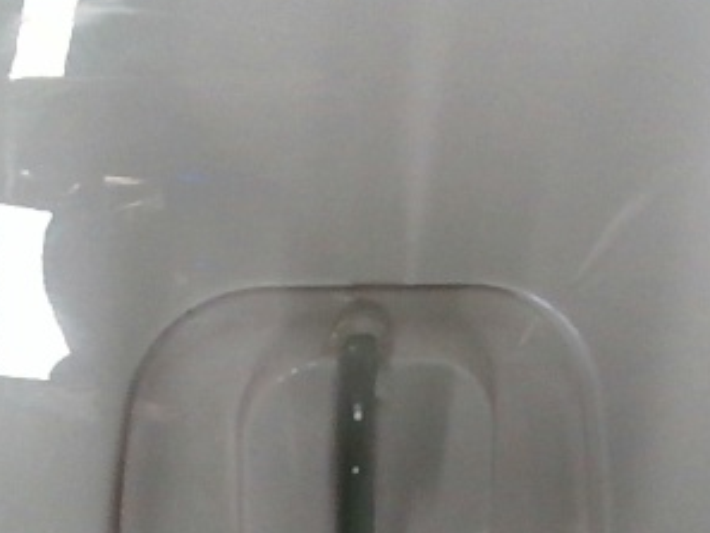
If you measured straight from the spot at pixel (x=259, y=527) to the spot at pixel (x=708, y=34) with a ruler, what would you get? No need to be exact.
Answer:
15 centimeters.
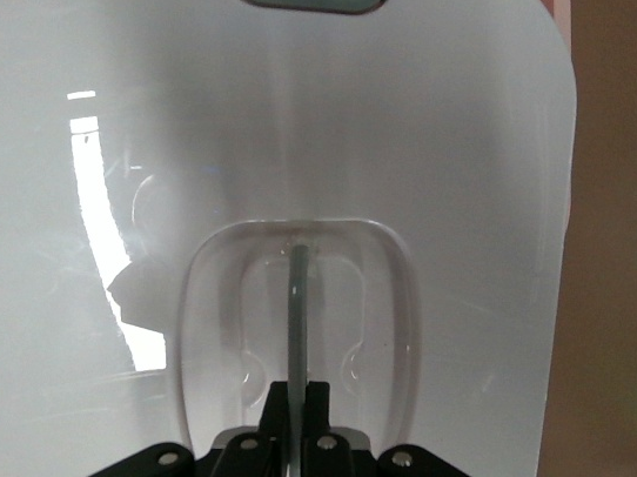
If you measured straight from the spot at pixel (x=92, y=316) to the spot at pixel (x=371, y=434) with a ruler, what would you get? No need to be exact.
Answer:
15 centimeters.
